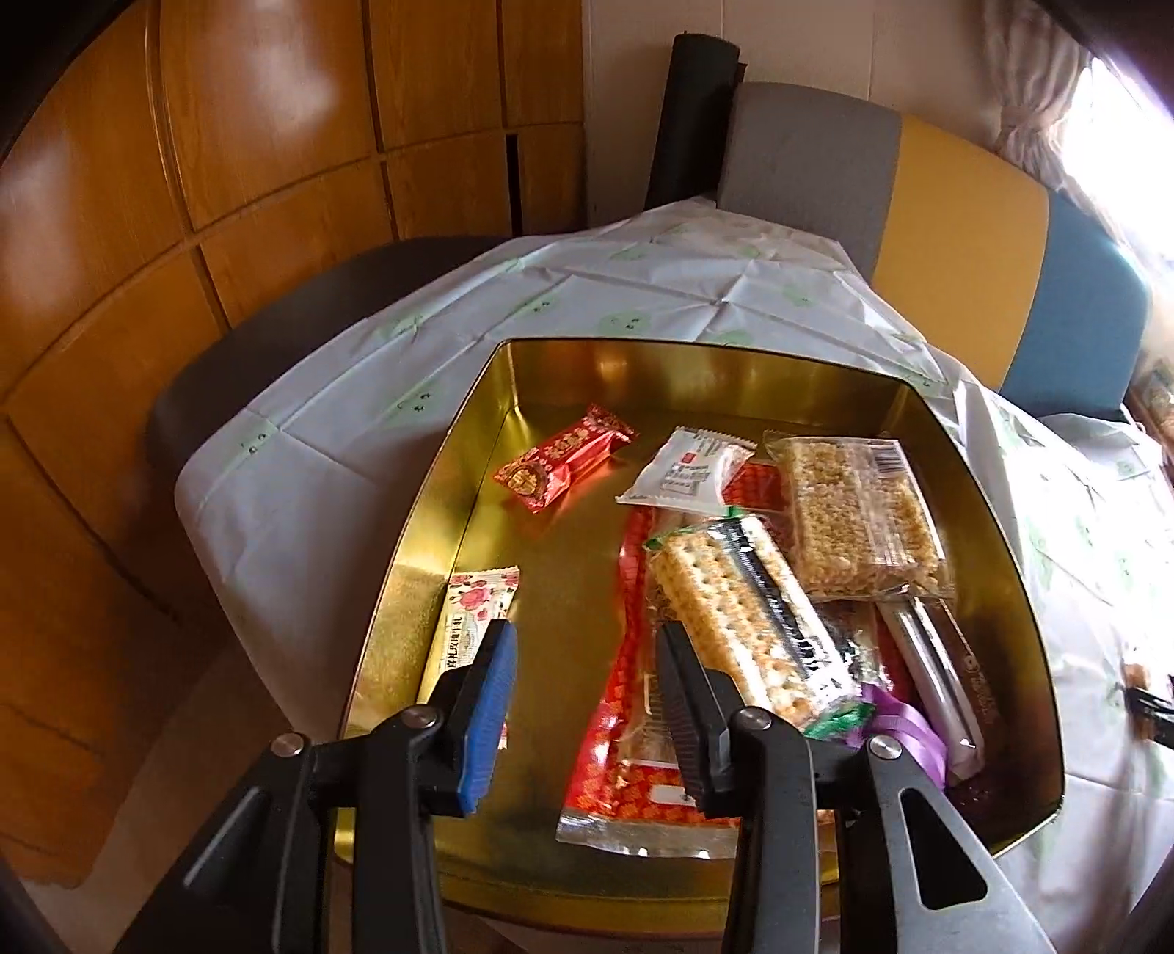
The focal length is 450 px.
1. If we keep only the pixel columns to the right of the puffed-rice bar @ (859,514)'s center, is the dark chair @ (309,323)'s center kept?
no
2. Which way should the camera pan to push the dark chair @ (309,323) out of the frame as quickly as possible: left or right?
right
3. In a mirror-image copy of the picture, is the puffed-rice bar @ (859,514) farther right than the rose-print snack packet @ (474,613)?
no
